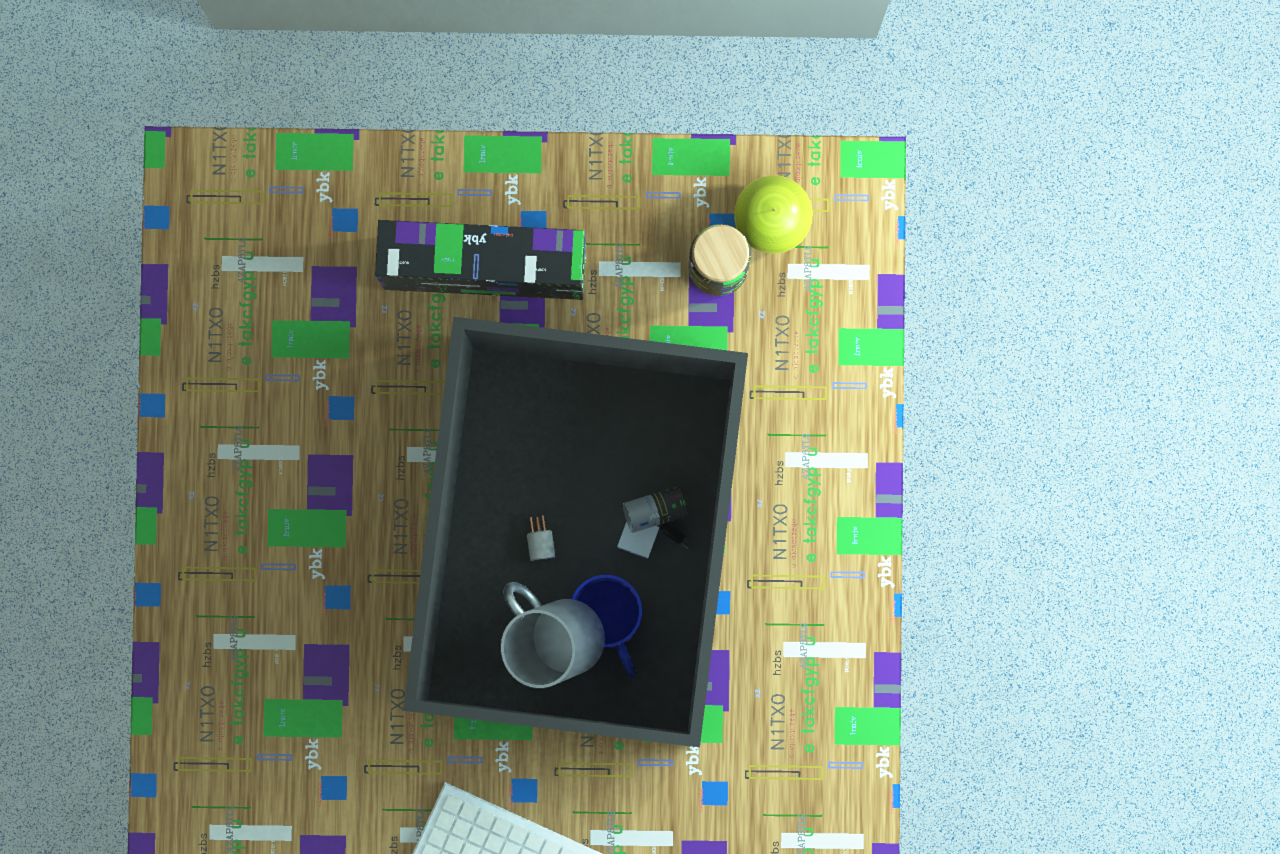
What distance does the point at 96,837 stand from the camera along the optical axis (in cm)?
474.0

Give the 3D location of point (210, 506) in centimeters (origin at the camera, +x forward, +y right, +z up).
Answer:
(404.4, -45.7, -8.5)

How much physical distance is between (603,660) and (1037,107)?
1.15 metres

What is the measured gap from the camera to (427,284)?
3980mm

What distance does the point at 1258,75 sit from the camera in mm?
4805

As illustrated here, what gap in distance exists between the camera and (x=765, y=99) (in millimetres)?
4803

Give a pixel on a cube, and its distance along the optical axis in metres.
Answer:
(638, 541), 4.004 metres

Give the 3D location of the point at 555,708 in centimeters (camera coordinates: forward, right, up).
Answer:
(402.6, -9.0, -29.8)

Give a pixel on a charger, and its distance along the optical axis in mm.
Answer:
(540, 542), 4001 mm

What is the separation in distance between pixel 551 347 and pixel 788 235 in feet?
0.94

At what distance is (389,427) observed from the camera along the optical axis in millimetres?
4050

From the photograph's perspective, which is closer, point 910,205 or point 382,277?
point 382,277

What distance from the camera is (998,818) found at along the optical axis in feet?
15.55

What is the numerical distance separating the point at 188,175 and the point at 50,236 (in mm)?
769

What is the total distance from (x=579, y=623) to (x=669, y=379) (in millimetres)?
326

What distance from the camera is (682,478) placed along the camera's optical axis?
13.263ft

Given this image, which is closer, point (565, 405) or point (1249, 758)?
point (565, 405)

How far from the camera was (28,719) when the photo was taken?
4.75m
